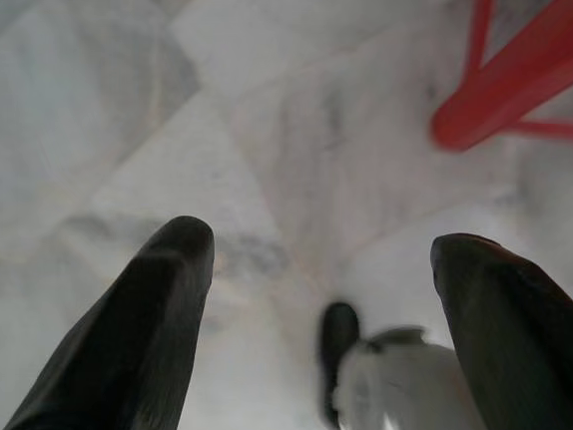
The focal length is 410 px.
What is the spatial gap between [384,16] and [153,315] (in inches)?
32.58

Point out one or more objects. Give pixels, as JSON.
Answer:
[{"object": "stool leg", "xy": [511, 84]}]

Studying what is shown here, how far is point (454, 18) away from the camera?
0.78m

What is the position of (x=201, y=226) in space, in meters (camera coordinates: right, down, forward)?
(-0.021, 0.003, 0.101)

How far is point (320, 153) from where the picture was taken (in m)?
0.68

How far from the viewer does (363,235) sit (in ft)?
2.17

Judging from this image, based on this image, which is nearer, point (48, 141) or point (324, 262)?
point (324, 262)

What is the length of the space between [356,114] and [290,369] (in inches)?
17.21

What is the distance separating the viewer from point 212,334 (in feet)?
2.17

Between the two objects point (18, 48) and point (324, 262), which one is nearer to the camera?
point (324, 262)

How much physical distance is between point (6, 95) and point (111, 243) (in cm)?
41.5

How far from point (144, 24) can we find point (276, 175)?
36.5cm

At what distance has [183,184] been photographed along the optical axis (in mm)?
682

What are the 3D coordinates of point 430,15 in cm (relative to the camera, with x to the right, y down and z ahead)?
(27.8, -38.6, 77.5)

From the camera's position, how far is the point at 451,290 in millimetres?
92

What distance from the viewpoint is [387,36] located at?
74.3cm

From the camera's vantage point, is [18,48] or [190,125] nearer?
[190,125]

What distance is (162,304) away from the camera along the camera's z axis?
0.07 meters
